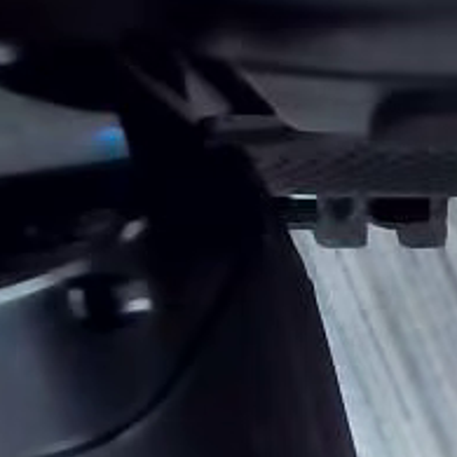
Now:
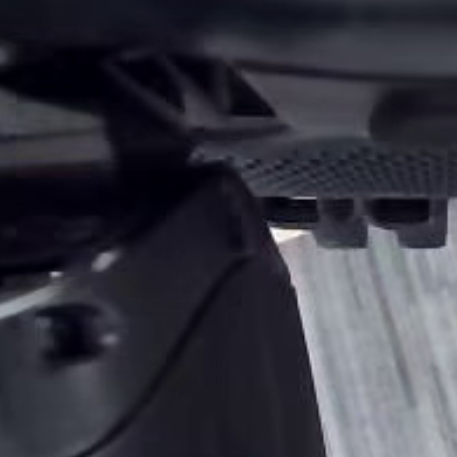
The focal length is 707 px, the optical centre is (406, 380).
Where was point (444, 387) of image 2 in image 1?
out of view
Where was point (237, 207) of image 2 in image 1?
on the gripper
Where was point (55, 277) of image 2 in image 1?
on the gripper
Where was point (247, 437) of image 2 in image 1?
on the gripper
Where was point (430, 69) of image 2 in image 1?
on the gripper
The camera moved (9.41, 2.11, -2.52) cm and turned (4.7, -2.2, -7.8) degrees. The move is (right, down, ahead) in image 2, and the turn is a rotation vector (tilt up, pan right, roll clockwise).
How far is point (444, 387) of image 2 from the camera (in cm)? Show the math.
In image 1: out of view, so can't triangulate
Depth by eye: about 66.4 cm
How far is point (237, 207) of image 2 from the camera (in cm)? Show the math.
In image 1: it moves with the camera, so can't triangulate
Depth by eye: about 6.0 cm
